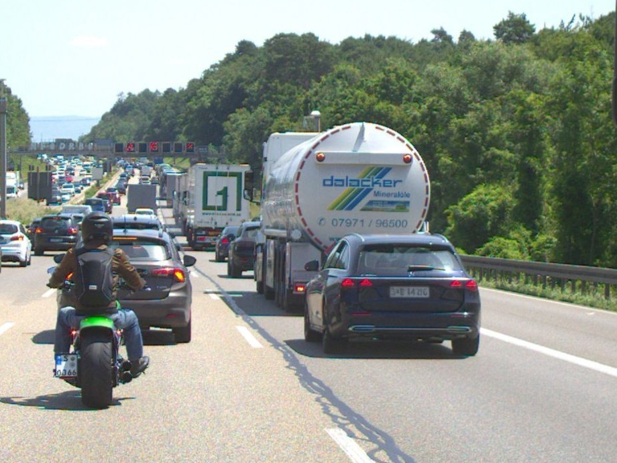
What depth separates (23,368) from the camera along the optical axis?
23939 millimetres

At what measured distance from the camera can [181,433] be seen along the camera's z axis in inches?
667

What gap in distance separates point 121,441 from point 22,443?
28.2 inches

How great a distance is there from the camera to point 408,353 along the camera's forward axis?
27917 millimetres

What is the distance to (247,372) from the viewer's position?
79.2 ft

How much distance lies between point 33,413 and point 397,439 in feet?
10.9

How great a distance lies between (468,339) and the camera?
1095 inches

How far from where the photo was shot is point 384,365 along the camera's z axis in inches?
1004

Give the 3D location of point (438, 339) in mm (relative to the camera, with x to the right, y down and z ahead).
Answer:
(1561, 1281, 27659)

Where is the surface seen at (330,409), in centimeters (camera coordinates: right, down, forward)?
(19, 148, 1916)

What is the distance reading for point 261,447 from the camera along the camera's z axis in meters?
15.9

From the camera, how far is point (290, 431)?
1725 centimetres

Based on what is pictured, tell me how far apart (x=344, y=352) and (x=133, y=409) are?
9581 millimetres

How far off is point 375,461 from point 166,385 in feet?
23.6

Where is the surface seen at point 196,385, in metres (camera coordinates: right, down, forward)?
(-1.07, 1.47, 21.96)

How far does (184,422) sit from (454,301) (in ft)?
31.0

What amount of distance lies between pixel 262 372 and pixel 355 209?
15.9 metres

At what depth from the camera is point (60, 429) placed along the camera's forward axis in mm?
17175
